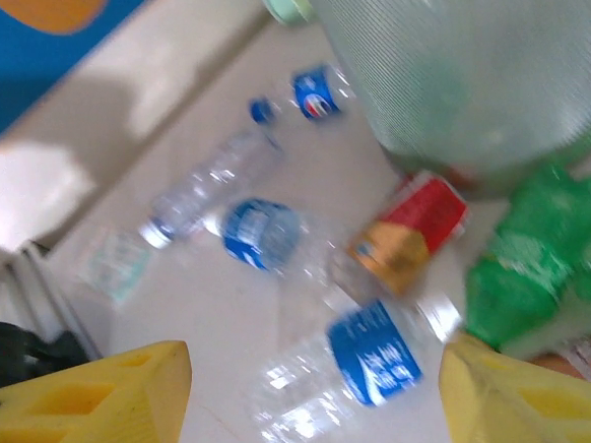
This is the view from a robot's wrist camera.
Advance the TCP 300 mm along its approach direction: would it remain short of the green bottle at column 516, row 282?
Answer:
no
Does the end effector need a leftward or rightward shift to align with the white cap at column 150, row 232?
Answer:
left
Would the gripper have to move left or right to meet the green bottle at column 516, row 282?
Answer:
right
